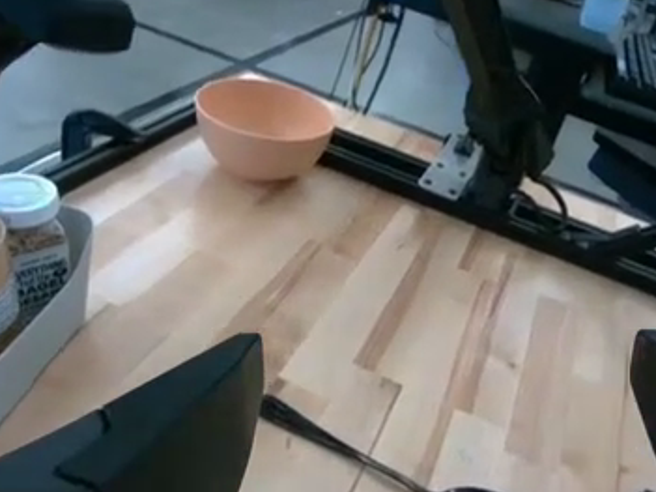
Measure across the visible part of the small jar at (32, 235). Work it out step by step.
True size ≈ 8.1 cm
Edge pixels: (7, 174), (56, 292)
Size in the image = √((56 − 7)² + (292 − 174)²) = 128 px
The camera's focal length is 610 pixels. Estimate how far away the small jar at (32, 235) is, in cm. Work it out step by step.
Distance from the camera = focal length × true size ÷ size in the image = 610 × 8.1 ÷ 128 = 38.6 cm
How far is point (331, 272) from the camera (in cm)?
57.0
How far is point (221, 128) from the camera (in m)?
0.60
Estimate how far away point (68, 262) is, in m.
0.41
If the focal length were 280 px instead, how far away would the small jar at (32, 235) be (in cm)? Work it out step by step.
Distance from the camera = focal length × true size ÷ size in the image = 280 × 8.1 ÷ 128 = 17.7 cm
